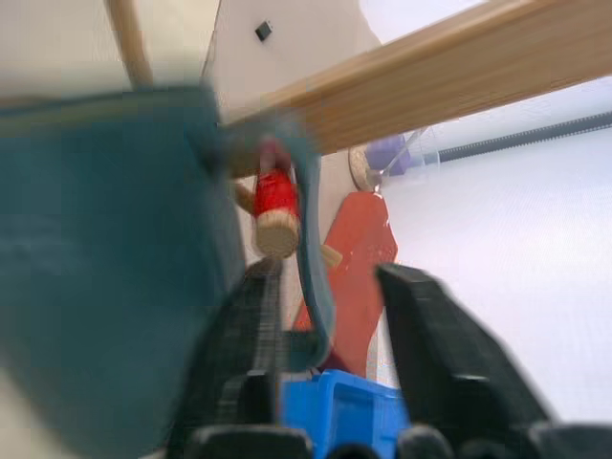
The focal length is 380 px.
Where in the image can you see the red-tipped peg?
[273,195]

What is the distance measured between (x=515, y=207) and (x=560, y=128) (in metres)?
0.203

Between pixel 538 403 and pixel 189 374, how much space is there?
0.188ft

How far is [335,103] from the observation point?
11.0 cm

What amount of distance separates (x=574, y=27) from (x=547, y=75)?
1.2 cm

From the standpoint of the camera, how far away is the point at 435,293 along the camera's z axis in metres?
0.084

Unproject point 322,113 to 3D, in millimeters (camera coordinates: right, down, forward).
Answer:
(6, -35, 113)

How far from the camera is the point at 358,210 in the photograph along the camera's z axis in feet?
1.591

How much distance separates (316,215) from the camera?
0.333 ft

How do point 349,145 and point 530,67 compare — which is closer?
point 530,67

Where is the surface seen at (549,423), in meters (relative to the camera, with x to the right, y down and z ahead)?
(0.036, 0.028, 0.054)

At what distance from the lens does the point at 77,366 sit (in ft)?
0.418

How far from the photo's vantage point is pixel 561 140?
0.761m

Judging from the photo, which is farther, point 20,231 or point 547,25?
point 20,231

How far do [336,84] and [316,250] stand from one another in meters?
0.046

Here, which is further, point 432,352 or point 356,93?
point 356,93

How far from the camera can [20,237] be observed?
0.110 m

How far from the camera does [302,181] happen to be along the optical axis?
0.310 ft
